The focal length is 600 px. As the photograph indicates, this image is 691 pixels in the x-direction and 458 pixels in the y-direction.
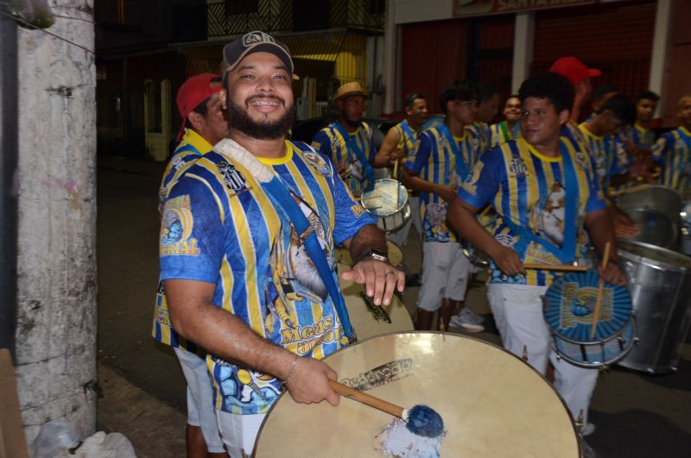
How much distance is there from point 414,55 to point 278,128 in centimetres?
1637

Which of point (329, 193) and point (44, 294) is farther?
point (44, 294)

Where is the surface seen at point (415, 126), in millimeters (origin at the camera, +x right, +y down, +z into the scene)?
(878, -1277, 7520)

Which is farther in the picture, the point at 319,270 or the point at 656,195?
the point at 656,195

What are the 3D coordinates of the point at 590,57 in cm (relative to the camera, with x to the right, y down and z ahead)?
(573, -401, 1411)

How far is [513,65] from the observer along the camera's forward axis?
15273mm

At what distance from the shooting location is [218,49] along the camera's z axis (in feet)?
79.6

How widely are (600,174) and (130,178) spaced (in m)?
17.0

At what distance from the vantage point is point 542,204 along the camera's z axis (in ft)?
11.3

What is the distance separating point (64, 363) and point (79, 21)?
1.68 m

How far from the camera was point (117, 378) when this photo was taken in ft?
15.3

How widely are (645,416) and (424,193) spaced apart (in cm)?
258

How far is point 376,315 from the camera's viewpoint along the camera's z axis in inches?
114

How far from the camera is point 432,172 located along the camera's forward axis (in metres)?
5.70

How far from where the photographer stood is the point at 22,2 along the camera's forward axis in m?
2.56

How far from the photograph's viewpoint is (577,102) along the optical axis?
16.4 feet

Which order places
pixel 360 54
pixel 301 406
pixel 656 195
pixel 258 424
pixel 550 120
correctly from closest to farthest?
pixel 301 406
pixel 258 424
pixel 550 120
pixel 656 195
pixel 360 54

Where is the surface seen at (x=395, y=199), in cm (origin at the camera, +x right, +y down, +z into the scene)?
(52, -31, 628)

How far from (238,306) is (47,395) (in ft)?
5.37

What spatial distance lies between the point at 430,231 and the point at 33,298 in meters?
3.45

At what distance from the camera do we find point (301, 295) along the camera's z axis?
2117 mm

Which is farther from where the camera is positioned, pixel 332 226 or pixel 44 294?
pixel 44 294

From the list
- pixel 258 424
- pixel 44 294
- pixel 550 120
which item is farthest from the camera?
pixel 550 120
